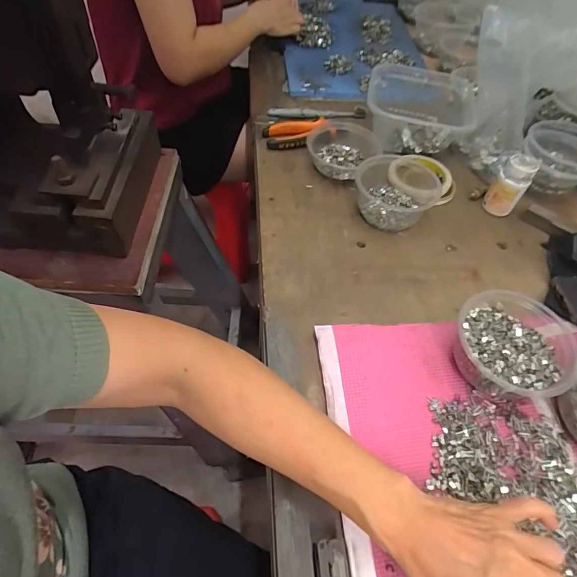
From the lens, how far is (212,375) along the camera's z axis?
1.031 feet

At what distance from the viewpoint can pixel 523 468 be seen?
0.374m

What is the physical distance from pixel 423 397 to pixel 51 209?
0.487m

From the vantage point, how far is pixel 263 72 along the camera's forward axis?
76.0 cm

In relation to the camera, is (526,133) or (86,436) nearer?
(526,133)

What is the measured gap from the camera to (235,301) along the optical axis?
3.535 ft

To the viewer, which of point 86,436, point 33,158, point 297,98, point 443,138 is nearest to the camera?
point 33,158

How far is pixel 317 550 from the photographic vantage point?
0.314 metres

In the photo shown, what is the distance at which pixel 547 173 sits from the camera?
24.16 inches

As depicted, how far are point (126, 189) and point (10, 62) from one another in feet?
0.565

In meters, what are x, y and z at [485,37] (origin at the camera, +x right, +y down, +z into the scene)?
(0.294, -0.375, 0.586)

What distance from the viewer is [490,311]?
0.423m

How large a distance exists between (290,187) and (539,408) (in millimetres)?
425

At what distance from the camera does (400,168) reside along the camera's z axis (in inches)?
24.47

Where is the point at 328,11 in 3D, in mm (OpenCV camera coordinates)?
(94, -656, 927)

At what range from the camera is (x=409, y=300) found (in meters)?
0.495

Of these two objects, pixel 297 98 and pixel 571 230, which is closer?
pixel 571 230

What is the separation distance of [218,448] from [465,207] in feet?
2.368

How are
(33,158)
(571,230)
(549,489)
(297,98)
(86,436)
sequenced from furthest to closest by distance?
1. (86,436)
2. (297,98)
3. (571,230)
4. (33,158)
5. (549,489)

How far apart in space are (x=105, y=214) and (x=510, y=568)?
522 millimetres

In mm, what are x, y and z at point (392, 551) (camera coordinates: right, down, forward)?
(76, 194, 291)

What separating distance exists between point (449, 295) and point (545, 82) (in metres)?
0.399
